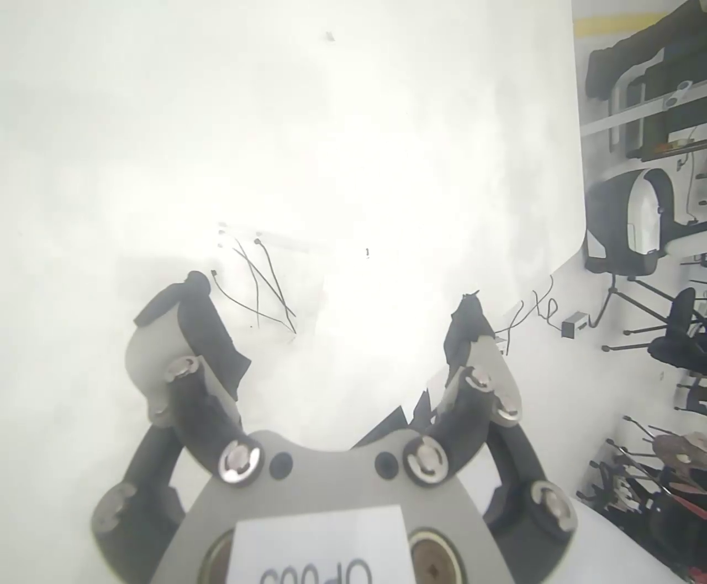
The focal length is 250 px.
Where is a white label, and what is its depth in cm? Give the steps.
Position in the image: (359, 546)
Edges: (233, 545), (407, 545)
Apparent size = 407 - 233 = 174 px
Real size ≈ 3.3 cm
Distance = focal length * real size / apparent size = 250 * 3.3 / 174 = 4.7 cm
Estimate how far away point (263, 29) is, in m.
0.213
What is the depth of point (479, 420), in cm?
7.2
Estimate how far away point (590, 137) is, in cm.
175.4
